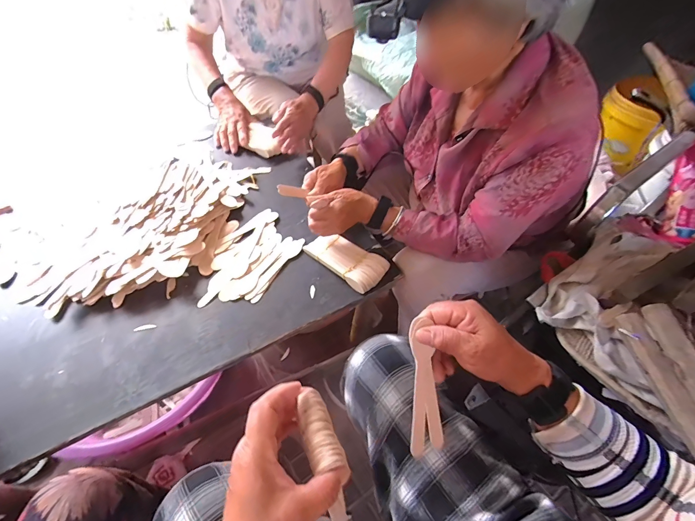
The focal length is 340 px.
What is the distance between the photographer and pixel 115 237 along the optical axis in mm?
655

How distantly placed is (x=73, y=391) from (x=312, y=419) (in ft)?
1.384

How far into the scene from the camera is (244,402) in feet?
2.552

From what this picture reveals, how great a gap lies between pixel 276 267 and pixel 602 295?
59.0cm

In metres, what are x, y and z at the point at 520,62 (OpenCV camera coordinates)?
(0.271, -0.310, 0.533)

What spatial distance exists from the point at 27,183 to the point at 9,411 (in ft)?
1.933

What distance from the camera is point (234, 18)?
89.6cm

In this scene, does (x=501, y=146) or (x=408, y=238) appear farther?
(x=408, y=238)

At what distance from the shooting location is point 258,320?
1.907ft

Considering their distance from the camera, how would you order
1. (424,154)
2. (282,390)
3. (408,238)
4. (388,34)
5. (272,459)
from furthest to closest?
(424,154) → (408,238) → (388,34) → (282,390) → (272,459)

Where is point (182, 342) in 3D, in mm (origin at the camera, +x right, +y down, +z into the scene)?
(-266, 133, 548)

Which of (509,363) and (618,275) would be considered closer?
(509,363)

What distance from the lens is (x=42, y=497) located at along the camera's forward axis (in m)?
0.407

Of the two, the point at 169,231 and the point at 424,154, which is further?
the point at 424,154

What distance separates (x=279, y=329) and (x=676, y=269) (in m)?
0.705

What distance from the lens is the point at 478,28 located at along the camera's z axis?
1.478 ft

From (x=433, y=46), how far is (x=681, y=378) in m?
0.572

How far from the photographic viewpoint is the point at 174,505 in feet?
1.232

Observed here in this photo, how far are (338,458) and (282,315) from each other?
1.096 ft

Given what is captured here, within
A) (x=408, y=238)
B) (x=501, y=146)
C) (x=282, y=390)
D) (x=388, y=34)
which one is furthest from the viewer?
(x=408, y=238)

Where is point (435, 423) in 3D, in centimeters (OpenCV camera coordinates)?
(9.8, 18.1, 37.7)

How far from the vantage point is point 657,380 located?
0.456 meters

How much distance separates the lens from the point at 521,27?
47.4cm
